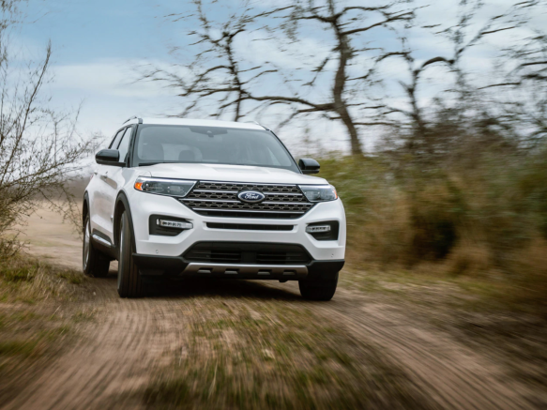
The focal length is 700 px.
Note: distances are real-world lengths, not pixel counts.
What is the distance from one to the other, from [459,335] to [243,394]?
2.38 meters

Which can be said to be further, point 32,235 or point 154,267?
point 32,235

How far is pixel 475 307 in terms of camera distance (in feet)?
22.1

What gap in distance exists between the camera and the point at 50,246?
49.3 ft

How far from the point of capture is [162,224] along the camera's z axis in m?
6.10

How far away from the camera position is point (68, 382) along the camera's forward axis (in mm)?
3646

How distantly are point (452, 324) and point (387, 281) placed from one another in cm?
316

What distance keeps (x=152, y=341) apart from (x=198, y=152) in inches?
123

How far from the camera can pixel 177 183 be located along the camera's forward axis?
6.19 meters

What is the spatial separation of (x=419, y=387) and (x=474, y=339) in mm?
1566

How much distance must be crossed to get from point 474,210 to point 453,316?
3776 mm

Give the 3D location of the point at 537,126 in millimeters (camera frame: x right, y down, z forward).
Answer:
(3485, -1042, 9322)

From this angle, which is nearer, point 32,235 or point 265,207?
point 265,207

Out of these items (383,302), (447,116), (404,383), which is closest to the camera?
(404,383)

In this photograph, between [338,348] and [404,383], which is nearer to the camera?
[404,383]

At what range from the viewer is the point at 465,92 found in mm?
11341

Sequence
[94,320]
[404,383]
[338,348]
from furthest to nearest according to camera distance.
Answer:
[94,320], [338,348], [404,383]

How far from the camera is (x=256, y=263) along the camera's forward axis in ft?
20.3

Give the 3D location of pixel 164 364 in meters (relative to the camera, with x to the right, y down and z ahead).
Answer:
(-0.63, 0.93, 4.07)

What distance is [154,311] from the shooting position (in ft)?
19.4

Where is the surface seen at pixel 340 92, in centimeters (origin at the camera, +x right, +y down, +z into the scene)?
(172, -290, 1813)

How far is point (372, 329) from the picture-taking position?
5.38m

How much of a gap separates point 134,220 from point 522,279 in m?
3.58
